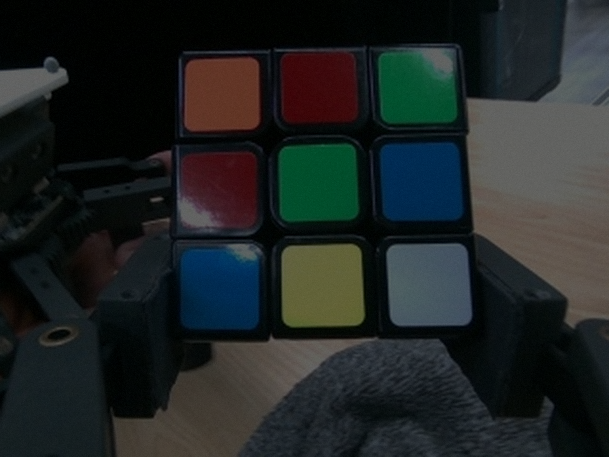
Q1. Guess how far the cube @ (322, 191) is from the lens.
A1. 8.2cm

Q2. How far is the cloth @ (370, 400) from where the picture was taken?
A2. 15.9cm

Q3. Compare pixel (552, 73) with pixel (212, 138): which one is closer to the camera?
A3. pixel (212, 138)

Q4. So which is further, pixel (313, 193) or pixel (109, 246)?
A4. pixel (109, 246)

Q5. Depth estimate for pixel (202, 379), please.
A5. 26.0cm

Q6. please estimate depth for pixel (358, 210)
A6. 8.2cm

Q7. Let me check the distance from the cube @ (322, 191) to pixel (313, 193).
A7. 0.2cm

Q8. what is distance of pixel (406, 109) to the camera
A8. 8.4cm

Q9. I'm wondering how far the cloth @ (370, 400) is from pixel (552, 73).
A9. 195.6cm

